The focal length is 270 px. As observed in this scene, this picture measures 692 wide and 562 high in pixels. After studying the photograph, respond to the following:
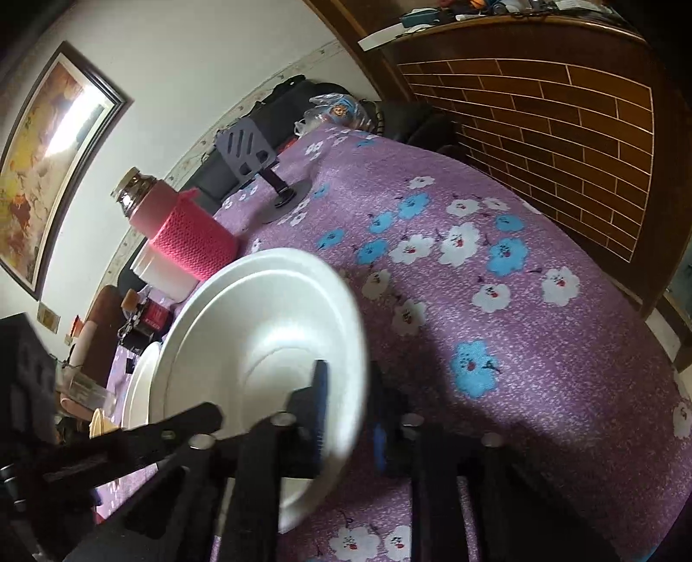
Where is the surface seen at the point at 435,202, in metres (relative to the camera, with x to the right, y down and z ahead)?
(0.063, -0.064, 0.162)

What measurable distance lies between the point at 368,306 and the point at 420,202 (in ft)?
0.273

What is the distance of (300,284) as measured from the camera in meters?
0.144

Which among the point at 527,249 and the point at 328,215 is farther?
the point at 328,215

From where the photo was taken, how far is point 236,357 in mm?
173

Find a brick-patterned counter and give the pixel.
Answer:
[562,129]

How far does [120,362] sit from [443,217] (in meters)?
0.805

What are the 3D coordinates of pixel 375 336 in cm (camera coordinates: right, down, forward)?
(1.7, 2.0, 13.8)

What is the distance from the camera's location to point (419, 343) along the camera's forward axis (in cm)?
12.1

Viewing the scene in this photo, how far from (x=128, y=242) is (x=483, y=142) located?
2082 millimetres

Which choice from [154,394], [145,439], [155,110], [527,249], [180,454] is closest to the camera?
[180,454]

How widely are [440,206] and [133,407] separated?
1.255 ft

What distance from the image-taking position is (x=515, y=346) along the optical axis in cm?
9.3

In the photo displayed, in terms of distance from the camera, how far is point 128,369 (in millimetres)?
398

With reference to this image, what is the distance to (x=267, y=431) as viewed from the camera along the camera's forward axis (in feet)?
0.239

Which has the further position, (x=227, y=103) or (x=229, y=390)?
(x=227, y=103)

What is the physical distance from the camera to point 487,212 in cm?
13.5

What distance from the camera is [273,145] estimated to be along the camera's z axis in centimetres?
116.9
